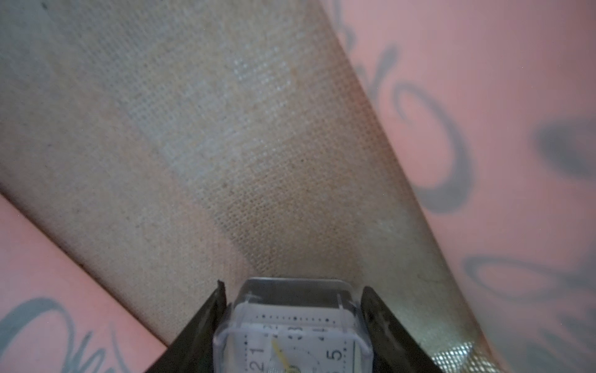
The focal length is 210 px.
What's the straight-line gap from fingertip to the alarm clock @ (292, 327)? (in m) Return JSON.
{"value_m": 0.025}

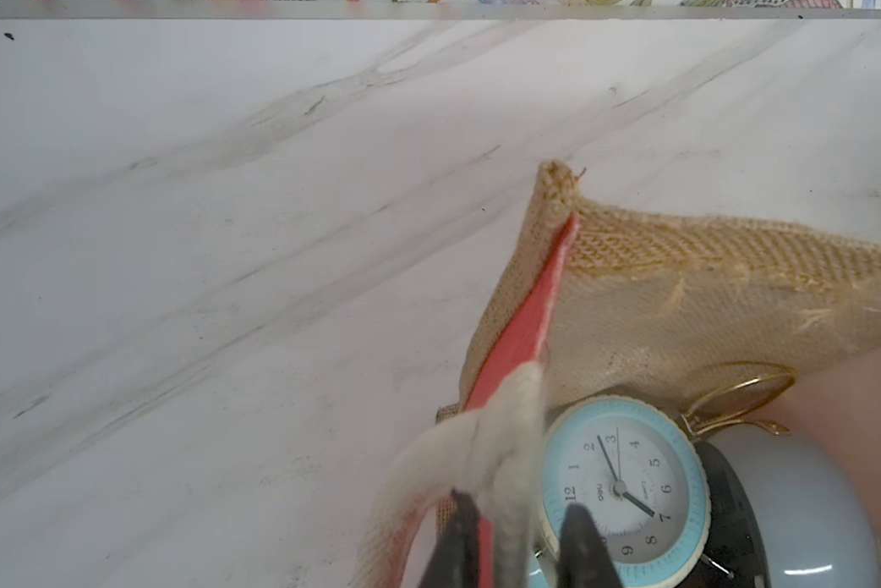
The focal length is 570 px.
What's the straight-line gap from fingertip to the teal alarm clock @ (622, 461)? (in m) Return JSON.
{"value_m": 0.177}

